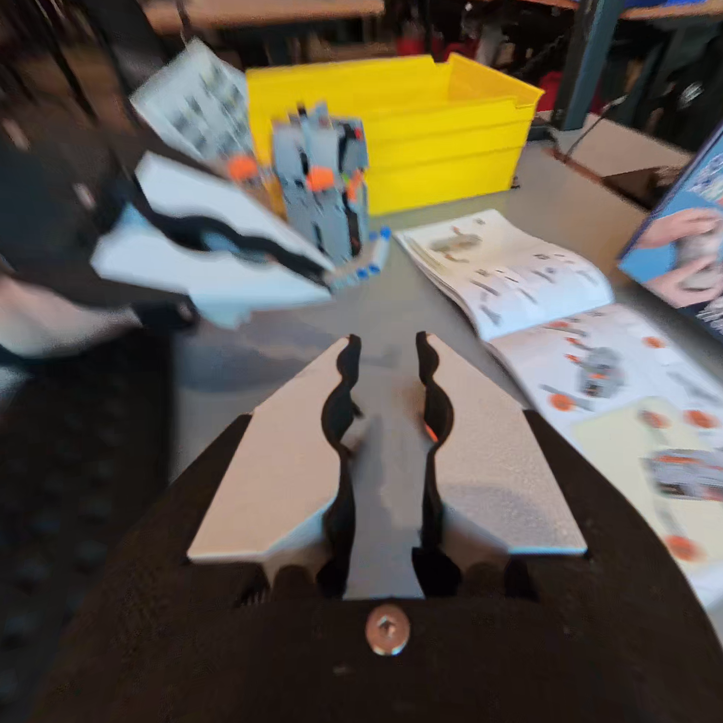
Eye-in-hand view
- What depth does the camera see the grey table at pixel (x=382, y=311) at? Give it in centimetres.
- 31.8 centimetres
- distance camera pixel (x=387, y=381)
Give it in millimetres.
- 266 millimetres
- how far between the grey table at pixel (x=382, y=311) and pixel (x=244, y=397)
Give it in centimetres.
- 13.0 centimetres
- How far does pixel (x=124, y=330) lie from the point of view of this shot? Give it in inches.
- 11.8 inches
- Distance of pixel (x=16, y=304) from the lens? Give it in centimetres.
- 23.3 centimetres
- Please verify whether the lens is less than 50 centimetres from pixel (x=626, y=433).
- Yes
